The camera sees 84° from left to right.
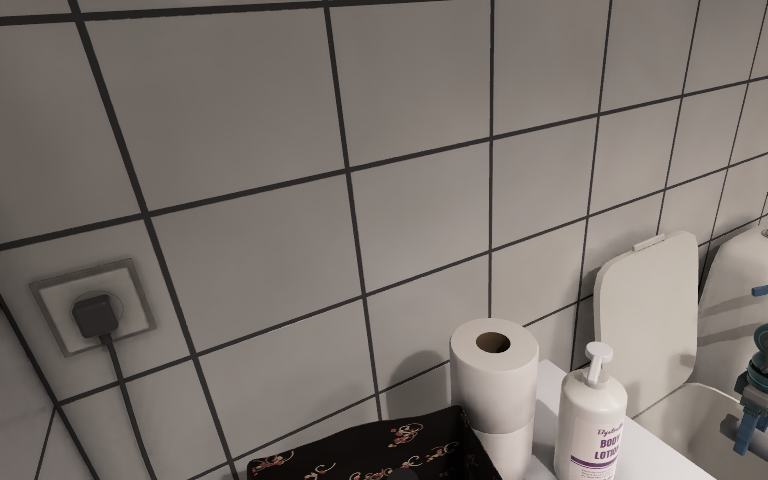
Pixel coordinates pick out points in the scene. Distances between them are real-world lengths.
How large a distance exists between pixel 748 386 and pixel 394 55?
0.825m

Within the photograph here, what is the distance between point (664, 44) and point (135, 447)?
1.093 meters

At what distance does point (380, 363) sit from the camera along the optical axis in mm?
726

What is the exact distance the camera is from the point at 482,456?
18.72 inches

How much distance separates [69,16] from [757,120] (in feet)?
4.512

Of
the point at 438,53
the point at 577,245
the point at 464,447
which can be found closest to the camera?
the point at 464,447

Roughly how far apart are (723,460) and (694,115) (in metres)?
0.822

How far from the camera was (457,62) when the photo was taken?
1.994ft

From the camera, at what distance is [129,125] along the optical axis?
17.70 inches

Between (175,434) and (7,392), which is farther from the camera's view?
(175,434)

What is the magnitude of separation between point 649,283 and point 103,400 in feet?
3.259

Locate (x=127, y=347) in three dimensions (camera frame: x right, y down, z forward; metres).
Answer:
(-0.313, 0.131, 0.522)

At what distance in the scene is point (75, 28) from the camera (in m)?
0.405

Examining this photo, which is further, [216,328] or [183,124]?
[216,328]

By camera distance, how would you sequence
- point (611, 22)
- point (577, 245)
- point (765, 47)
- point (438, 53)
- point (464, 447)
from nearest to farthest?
point (464, 447), point (438, 53), point (611, 22), point (577, 245), point (765, 47)

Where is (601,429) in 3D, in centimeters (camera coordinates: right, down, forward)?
(25.0, 21.8, 49.2)

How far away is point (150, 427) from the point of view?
0.570 m

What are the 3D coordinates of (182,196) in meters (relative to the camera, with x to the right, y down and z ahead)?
(-0.233, -0.050, 0.496)

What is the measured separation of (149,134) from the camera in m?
0.461

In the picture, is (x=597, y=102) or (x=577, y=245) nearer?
(x=597, y=102)

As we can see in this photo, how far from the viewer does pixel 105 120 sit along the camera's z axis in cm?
43.9

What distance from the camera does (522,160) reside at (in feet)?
2.387

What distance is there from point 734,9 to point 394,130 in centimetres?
80.7
